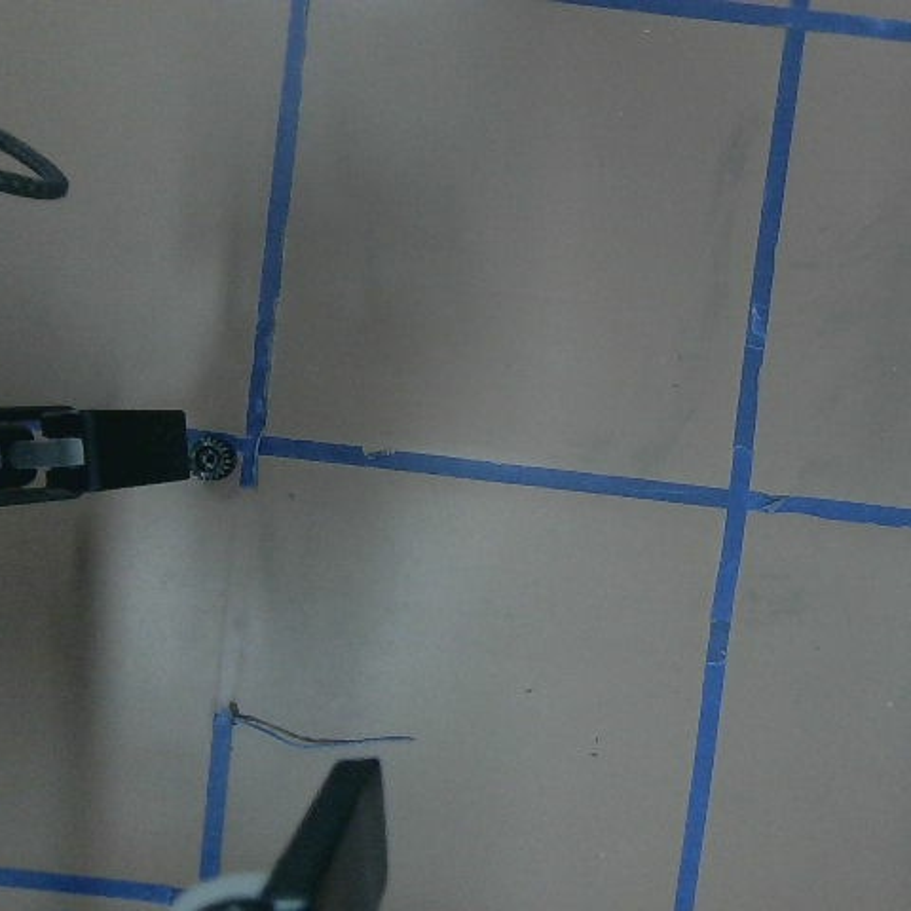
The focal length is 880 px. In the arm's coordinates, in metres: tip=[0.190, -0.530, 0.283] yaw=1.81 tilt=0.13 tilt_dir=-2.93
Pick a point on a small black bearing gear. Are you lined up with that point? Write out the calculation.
Small black bearing gear: at (211, 456)
Spot straight below the gripper: (605, 576)
Error right in the picture ≈ -0.198 m
Error up in the picture ≈ 0.066 m
Picture right, in the arm's axes = (cos(yaw), sin(yaw)) = (cos(1.81), sin(1.81)) = (-0.237, 0.972)
Picture up, in the arm's axes = (-sin(yaw), cos(yaw)) = (-0.972, -0.237)
Move = error right × picture right + error up × picture up = -0.198 × (-0.237, 0.972) + 0.066 × (-0.972, -0.237) = (-0.017, -0.208) m
New position = tip + move = (0.190, -0.530) + (-0.017, -0.208) = (0.173, -0.738) m
Length of the move = √((-0.017)² + (-0.208)²) = 0.209 m
Lined up (within 0.02 m)? 0.209 ≥ 0.02, so no
